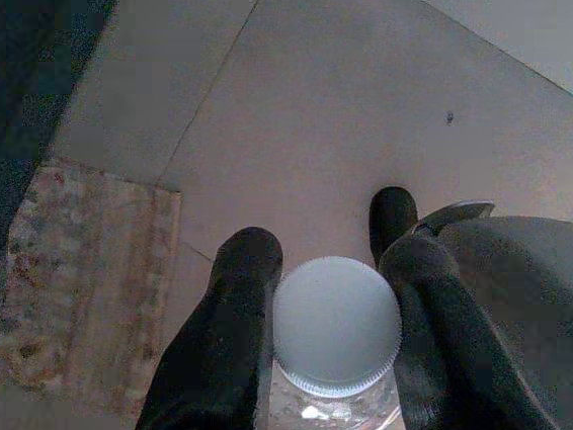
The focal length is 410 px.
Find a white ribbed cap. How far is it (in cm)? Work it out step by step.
Position in the image: (336, 320)
Edge pixels: (337, 257), (337, 397)
Span in pixels = 397 - 257 = 140 px
Actual span: about 2.9 cm
Depth = focal length * actual span / span in pixels = 410 * 2.9 / 140 = 8.5 cm
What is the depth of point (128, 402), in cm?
69.9
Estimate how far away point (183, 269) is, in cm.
66.4
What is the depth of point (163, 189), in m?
0.644
